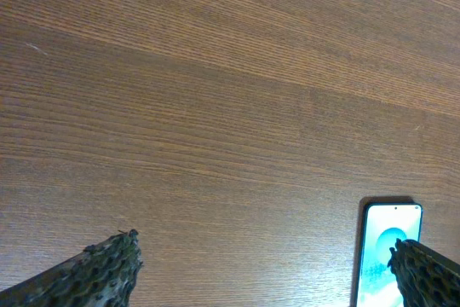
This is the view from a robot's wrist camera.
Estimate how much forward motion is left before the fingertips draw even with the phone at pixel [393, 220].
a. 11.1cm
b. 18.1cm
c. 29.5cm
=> b. 18.1cm
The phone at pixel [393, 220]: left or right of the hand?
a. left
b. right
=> b. right
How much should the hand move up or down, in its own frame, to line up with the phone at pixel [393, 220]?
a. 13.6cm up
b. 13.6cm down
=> b. 13.6cm down
